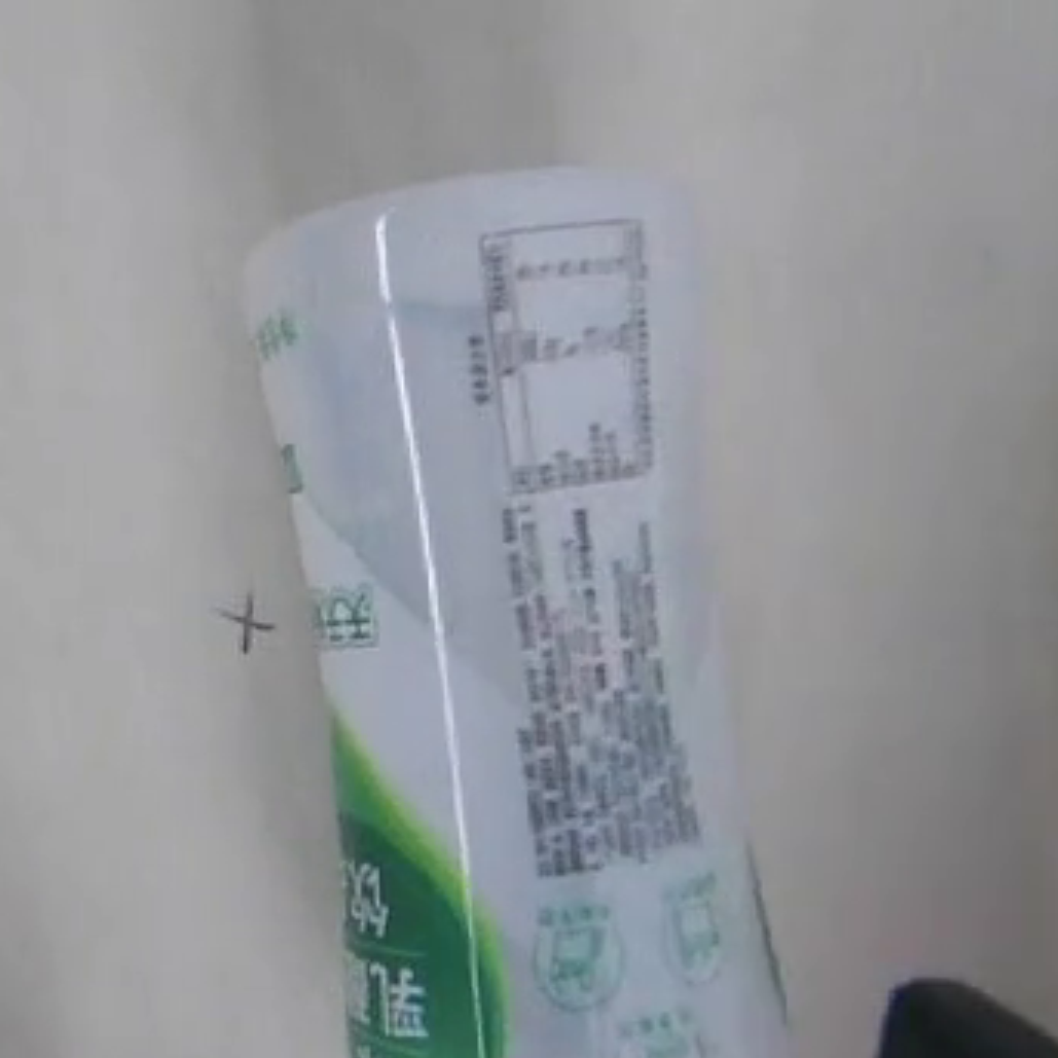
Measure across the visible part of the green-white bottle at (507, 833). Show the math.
Actual span: about 5.3 cm
Endpoints: (340, 856), (738, 802)
Span in the image = sqrt((738 - 340)^2 + (856 - 802)^2) = 402 px
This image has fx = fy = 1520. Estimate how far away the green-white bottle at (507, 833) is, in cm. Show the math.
Depth = focal length * actual span / span in the image = 1520 * 5.3 / 402 = 20.0 cm
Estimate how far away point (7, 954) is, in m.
0.253
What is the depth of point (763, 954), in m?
0.203
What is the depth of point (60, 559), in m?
0.252
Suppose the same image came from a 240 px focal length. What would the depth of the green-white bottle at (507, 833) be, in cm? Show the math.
Depth = focal length * actual span / span in the image = 240 * 5.3 / 402 = 3.2 cm
